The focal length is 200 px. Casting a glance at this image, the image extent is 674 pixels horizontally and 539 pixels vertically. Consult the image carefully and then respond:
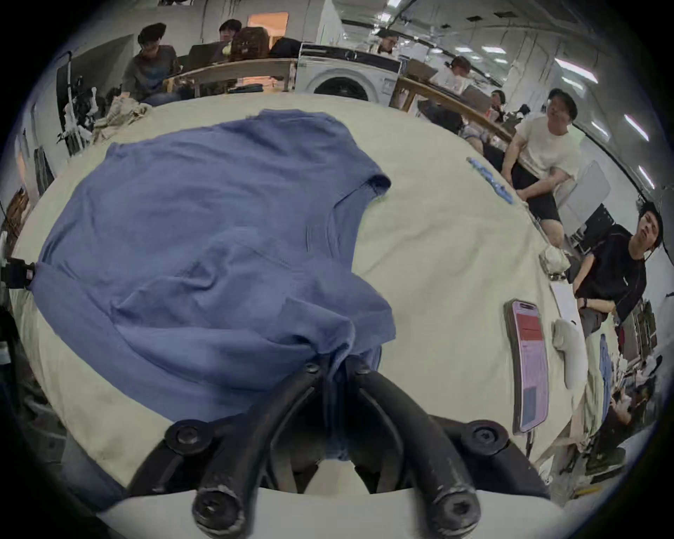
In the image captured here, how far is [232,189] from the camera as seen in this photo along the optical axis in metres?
0.20

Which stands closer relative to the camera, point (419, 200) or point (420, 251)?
point (420, 251)

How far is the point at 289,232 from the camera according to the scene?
0.17 meters

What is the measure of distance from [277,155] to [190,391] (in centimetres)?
28.2

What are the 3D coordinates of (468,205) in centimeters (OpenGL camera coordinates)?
(22.6, 11.0, -28.3)

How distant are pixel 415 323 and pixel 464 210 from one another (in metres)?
0.23

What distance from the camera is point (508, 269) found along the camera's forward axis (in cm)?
22.2

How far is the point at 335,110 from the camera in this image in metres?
0.44

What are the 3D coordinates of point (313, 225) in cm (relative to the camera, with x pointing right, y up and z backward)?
(-2.2, 4.2, -18.2)

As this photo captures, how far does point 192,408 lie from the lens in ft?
0.28

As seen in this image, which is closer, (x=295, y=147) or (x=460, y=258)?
(x=460, y=258)

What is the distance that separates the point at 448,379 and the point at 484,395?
0.171 ft

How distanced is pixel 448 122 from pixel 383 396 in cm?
231.4

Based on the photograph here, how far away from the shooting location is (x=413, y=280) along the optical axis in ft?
0.58

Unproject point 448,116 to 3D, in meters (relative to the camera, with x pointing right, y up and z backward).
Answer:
(1.106, 1.520, -1.383)

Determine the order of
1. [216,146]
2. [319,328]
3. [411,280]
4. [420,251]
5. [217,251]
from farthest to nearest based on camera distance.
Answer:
[216,146]
[420,251]
[411,280]
[217,251]
[319,328]

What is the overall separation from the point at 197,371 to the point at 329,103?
2.415 ft

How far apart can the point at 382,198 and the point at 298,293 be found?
166mm

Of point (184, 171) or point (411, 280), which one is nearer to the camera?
point (411, 280)

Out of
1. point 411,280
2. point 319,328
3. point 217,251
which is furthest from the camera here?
point 411,280

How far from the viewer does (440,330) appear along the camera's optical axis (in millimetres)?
154

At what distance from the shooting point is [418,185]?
269mm

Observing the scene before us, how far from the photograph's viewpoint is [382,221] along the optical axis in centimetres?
20.8
